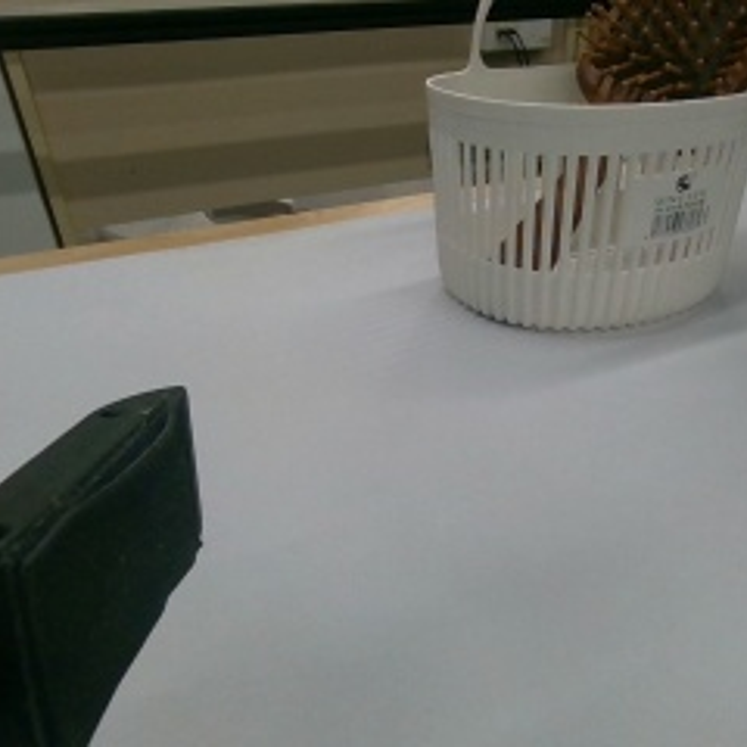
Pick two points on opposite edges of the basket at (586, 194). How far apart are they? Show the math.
Real size ≈ 14.4 cm
Edges: (430, 142), (733, 227)
Size in the image = √((733 − 430)² + (227 − 142)²) = 315 px
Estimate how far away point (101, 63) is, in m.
1.211
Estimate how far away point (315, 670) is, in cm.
16.7
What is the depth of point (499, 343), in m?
0.308
